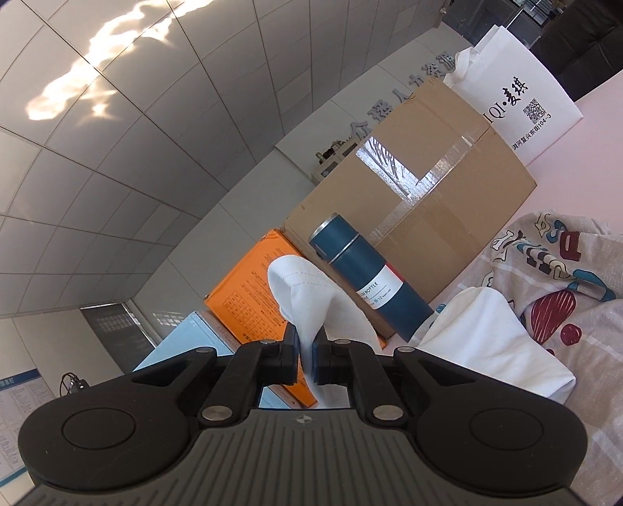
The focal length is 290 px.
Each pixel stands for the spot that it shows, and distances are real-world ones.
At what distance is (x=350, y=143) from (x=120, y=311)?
4.276 m

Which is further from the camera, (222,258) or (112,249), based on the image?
(222,258)

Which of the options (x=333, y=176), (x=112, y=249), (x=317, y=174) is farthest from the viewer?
(x=317, y=174)

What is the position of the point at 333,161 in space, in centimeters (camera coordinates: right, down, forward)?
(43.0, -131.6, 374.6)

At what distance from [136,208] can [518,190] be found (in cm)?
318.0

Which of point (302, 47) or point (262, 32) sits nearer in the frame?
point (262, 32)

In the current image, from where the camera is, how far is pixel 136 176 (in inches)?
92.16

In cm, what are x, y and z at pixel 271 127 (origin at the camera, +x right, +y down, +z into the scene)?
(-40.3, -177.7, 363.0)

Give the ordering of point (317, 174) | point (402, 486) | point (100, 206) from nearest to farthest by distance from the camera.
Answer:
point (402, 486) < point (100, 206) < point (317, 174)

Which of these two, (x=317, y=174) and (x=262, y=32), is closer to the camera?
(x=262, y=32)

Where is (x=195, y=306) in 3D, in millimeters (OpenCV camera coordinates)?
(-1608, 720, 4170)

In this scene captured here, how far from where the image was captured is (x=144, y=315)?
421.5 cm

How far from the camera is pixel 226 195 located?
166.44 inches

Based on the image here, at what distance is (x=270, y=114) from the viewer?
3.325 meters

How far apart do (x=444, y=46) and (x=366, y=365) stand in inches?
243.99

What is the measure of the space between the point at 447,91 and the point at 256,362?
542 mm

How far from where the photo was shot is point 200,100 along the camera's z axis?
220.5 cm

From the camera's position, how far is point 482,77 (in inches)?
16.03

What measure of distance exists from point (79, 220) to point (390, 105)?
14.757 feet

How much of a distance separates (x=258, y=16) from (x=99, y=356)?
12.932 feet

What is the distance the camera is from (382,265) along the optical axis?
1.321 feet

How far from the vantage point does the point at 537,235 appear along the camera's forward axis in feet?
0.688

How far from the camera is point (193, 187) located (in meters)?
3.359
